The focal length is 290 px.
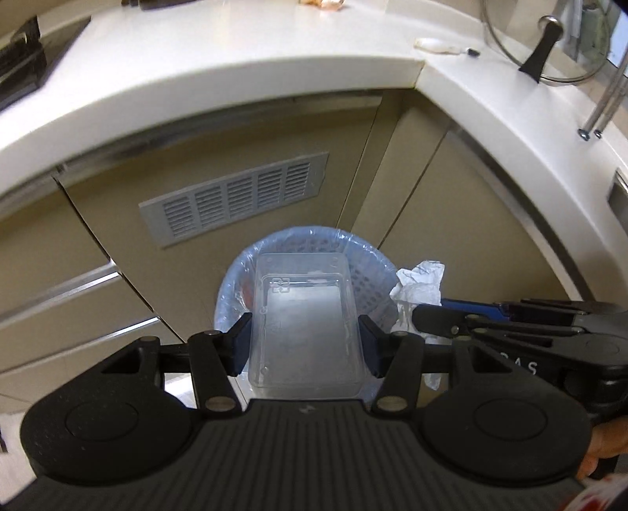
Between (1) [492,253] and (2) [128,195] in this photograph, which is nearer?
(2) [128,195]

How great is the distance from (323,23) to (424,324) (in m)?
0.338

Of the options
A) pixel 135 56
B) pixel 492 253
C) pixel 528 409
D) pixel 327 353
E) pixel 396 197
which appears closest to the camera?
pixel 528 409

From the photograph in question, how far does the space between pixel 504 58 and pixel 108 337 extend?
103.2 cm

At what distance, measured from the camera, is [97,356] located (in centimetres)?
46.7

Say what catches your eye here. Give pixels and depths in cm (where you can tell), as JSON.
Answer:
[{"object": "clear rectangular plastic container", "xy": [304, 326]}, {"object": "white countertop", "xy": [236, 59], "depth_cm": 18.4}]

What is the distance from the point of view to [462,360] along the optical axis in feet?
0.248

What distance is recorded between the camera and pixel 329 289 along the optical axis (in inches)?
6.35

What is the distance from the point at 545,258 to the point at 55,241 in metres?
0.504

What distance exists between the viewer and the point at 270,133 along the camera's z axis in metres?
0.278

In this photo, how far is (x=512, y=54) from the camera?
0.497m

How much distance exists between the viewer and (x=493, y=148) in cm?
22.3

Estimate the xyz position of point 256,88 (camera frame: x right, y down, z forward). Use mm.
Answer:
(-39, -126, 205)

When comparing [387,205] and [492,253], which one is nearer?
[492,253]

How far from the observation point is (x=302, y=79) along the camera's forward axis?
0.217 meters

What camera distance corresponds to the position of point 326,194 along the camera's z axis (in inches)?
16.51

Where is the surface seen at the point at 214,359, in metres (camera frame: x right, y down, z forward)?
(-0.028, 0.034, 0.083)

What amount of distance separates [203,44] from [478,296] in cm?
41.3
